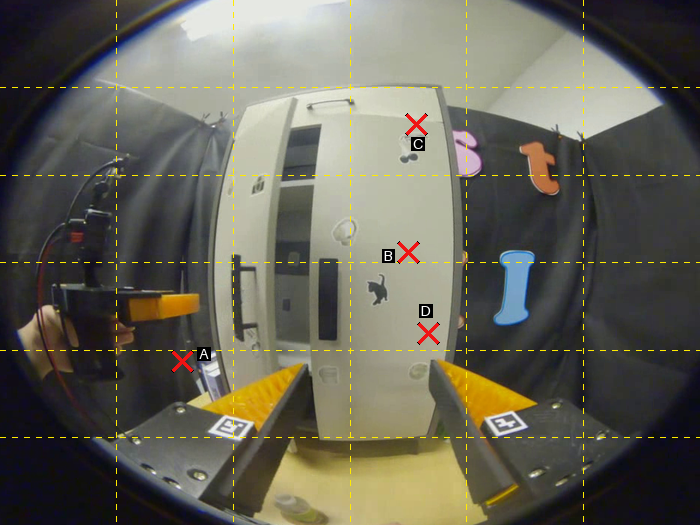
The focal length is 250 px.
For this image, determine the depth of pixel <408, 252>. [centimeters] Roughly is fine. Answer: 40cm
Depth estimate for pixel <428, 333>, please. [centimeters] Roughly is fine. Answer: 38cm
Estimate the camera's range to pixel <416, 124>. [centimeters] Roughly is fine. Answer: 41cm
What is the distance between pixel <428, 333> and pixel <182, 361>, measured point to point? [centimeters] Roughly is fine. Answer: 95cm
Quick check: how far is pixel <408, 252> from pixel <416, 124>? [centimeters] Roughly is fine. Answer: 31cm
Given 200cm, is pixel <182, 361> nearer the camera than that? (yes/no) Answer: Yes
